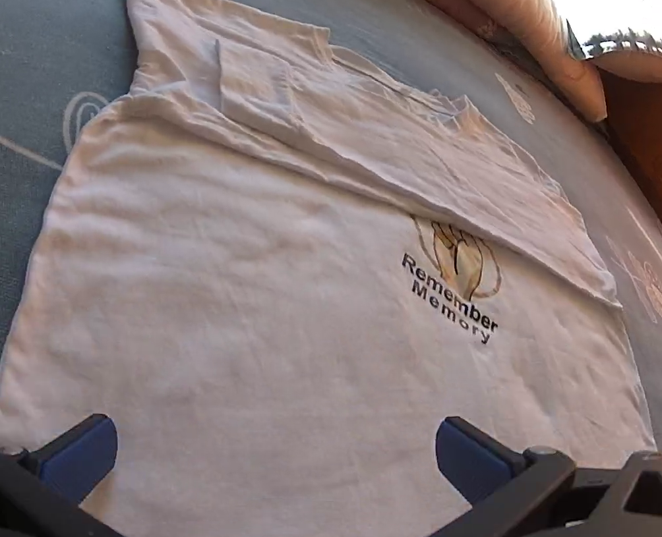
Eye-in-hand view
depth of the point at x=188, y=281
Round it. The range from the camera to the point at x=188, y=281 is 0.19 meters.
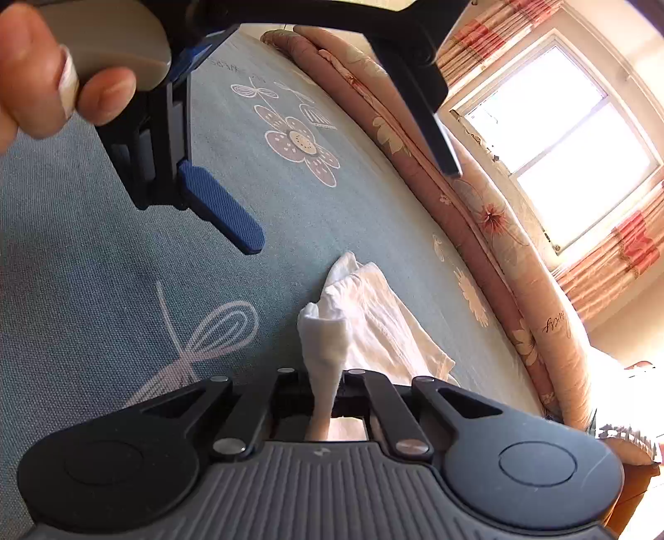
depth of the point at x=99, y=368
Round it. The range from the camera to the point at x=99, y=368 is 0.12 meters.
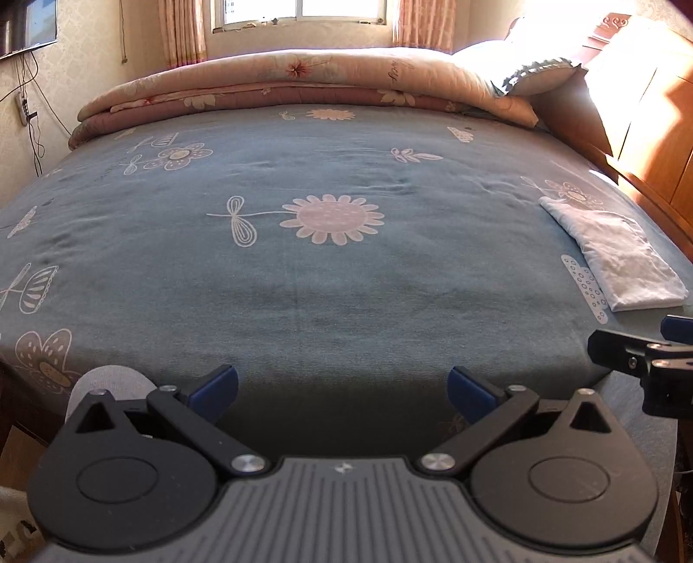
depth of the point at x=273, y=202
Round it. The range from the camera to the point at x=273, y=202 is 0.48 meters.
